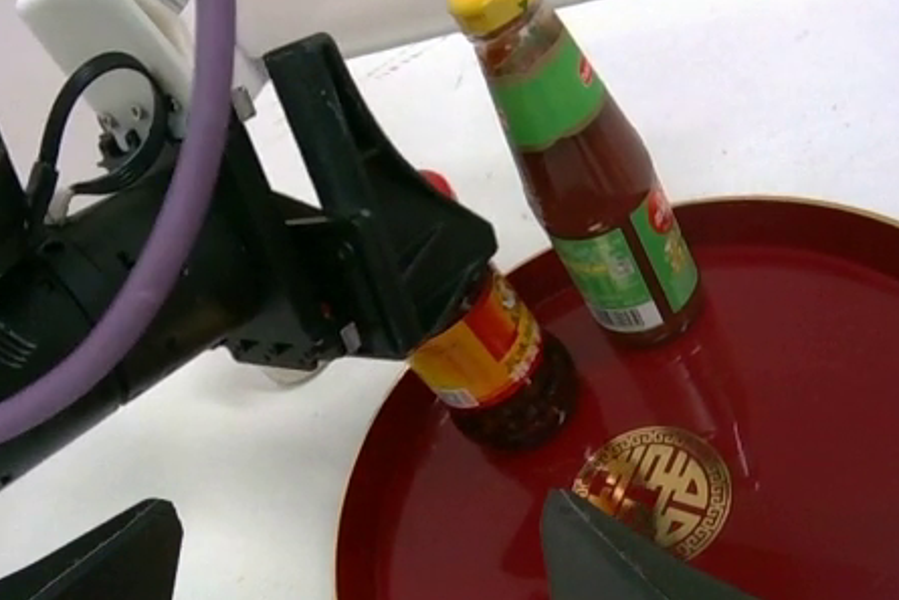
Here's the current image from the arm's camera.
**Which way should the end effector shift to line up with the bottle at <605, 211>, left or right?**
right

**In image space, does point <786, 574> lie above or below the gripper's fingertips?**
below

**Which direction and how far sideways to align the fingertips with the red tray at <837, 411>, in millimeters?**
right 189 millimeters

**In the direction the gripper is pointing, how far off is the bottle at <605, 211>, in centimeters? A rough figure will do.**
18 centimeters

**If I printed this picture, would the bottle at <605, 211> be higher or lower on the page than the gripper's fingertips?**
higher

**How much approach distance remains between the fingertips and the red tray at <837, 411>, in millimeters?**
123 millimeters

